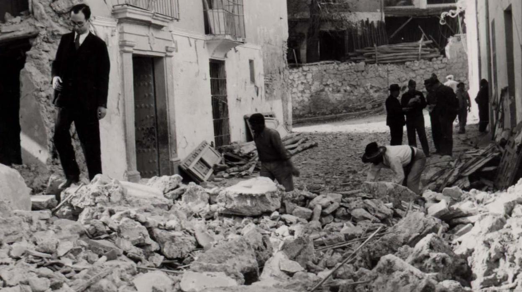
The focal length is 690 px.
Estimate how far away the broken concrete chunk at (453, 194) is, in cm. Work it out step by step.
Endpoints: (442, 189), (461, 198)
True span ≈ 25.9 cm
Apparent span = sqrt((461 - 442)^2 + (198 - 189)^2) = 21 px
Distance = focal length * true span / apparent span = 690 * 25.9 / 21 = 851.0 cm
